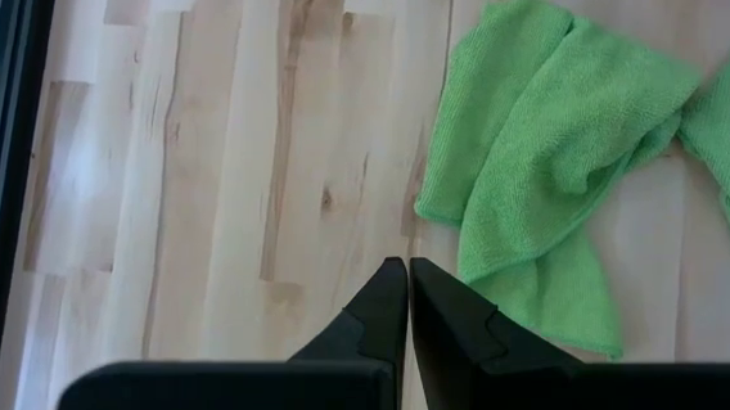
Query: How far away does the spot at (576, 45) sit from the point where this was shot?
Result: Looking through the camera, the spot at (576, 45) is about 27.6 cm away.
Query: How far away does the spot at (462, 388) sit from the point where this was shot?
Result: Looking through the camera, the spot at (462, 388) is about 6.5 cm away.
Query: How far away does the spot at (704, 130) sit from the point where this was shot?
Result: Looking through the camera, the spot at (704, 130) is about 27.3 cm away.
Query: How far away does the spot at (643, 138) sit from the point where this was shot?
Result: Looking through the camera, the spot at (643, 138) is about 27.5 cm away.
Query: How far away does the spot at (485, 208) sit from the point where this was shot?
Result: Looking through the camera, the spot at (485, 208) is about 27.3 cm away.
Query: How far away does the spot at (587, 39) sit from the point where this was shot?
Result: Looking through the camera, the spot at (587, 39) is about 27.6 cm away.
